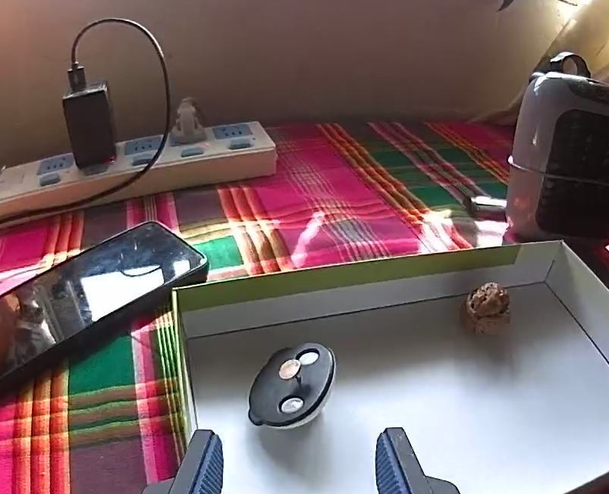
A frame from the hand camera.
| the point at (346, 367) observed depth | 229mm |
| the point at (481, 135) camera depth | 539mm |
| range to the point at (283, 467) | 182mm |
